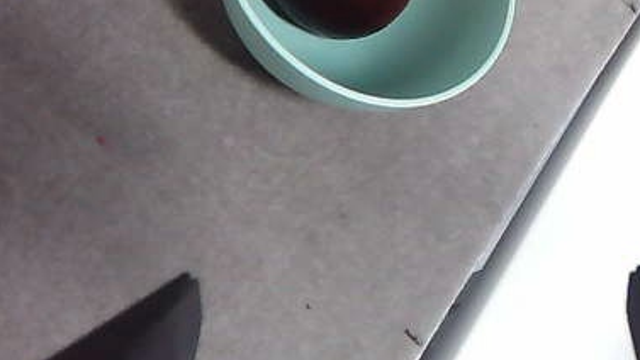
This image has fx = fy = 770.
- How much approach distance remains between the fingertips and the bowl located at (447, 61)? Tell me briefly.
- Looks like 193 mm.
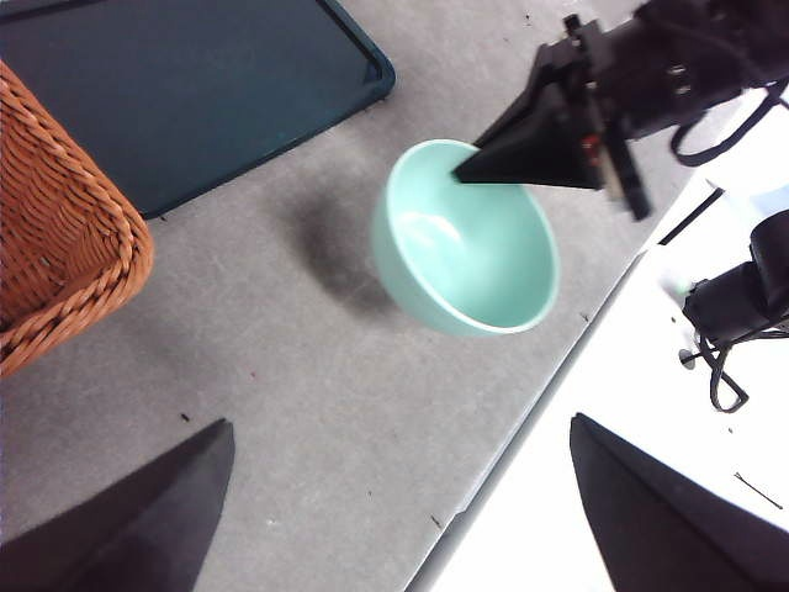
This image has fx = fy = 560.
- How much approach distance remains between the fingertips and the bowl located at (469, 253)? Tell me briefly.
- Looks like 263 mm.
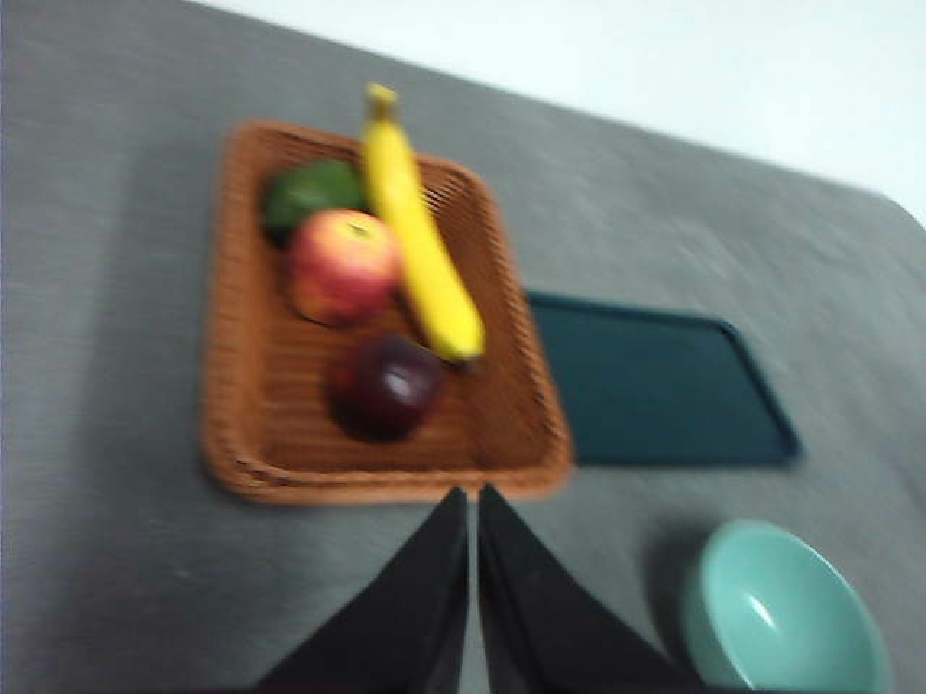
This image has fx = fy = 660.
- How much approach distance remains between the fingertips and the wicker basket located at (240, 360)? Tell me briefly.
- Looks like 208 mm.
